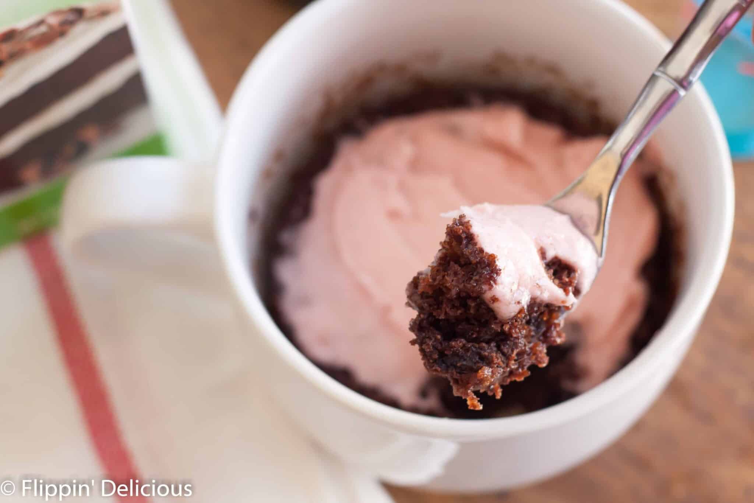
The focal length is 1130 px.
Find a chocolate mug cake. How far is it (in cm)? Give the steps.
Pixel: (402, 228)
Edge pixels: (267, 246), (677, 237)
Size in the image = sqrt((677 - 267)**2 + (246 - 237)**2) = 410 px
Actual size ~ 7.8 cm
Distance = focal length * actual size / size in the image = 1130 * 7.8 / 410 = 21.5 cm
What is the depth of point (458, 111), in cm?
23.3
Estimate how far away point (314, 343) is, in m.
0.209
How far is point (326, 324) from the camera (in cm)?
21.0
